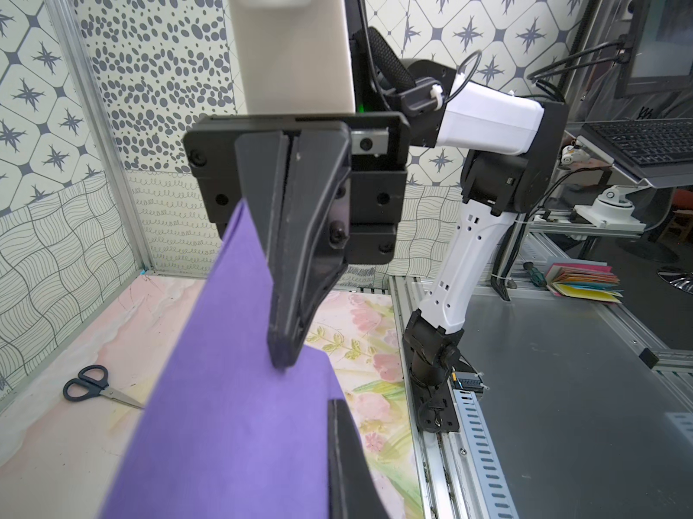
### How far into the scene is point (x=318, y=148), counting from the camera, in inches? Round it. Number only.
4

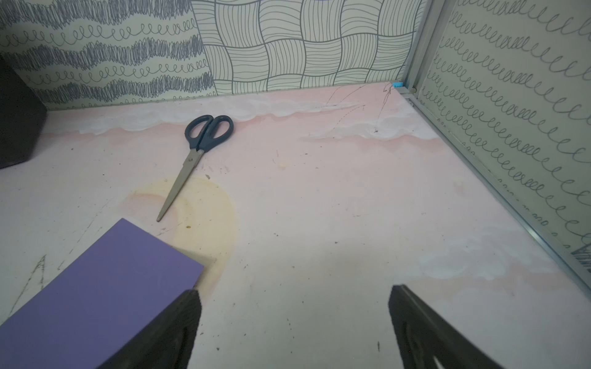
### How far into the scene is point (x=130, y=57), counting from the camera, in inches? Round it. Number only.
14

